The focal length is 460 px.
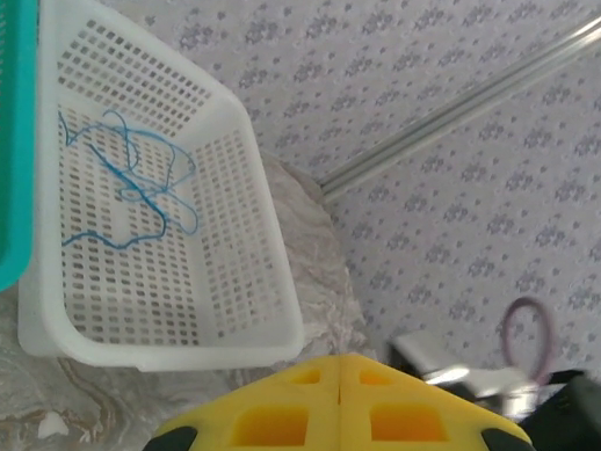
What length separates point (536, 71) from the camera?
2.682 ft

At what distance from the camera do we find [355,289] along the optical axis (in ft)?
3.132

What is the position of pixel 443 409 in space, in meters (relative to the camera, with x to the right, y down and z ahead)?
(0.022, 0.028, 0.068)

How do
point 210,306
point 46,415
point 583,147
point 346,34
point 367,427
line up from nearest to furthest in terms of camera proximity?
point 367,427 < point 46,415 < point 210,306 < point 346,34 < point 583,147

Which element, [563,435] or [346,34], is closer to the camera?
[563,435]

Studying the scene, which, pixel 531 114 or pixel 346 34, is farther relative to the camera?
pixel 531 114

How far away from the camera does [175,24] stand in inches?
22.56

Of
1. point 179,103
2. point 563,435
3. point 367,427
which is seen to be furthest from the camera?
point 179,103

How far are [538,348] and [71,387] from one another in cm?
68.6

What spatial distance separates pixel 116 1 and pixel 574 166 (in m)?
0.745

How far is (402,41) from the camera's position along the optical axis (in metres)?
0.702

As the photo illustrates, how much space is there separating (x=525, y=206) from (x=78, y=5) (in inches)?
28.86

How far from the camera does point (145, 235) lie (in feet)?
1.599

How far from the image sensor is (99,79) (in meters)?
0.493

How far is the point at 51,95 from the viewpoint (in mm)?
346

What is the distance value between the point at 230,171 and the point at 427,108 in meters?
0.495

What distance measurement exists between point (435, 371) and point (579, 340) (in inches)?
24.58

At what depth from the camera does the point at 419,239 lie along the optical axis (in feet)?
2.941

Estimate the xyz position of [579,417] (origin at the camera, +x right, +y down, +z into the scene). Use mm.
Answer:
(150, 104, 236)

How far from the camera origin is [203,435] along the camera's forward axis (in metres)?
0.064

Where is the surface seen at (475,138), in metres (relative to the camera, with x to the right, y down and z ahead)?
(0.345, -0.172, 0.873)

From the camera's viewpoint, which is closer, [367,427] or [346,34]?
[367,427]

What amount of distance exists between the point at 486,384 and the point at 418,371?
0.034 m
